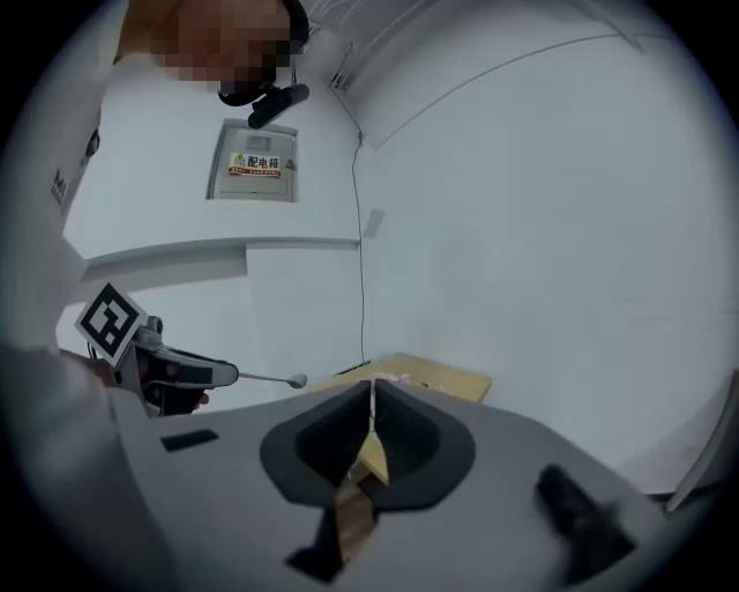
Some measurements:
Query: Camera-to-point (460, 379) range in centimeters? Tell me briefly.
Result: The z-distance from the camera to point (460, 379) is 68.1 cm.
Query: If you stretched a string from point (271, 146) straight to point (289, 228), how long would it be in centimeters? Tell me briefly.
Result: The Euclidean distance from point (271, 146) to point (289, 228) measures 56.8 cm.
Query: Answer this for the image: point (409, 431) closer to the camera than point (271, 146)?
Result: Yep
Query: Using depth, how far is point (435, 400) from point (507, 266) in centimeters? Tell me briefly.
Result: As the crow flies, point (435, 400) to point (507, 266) is 74.0 cm.
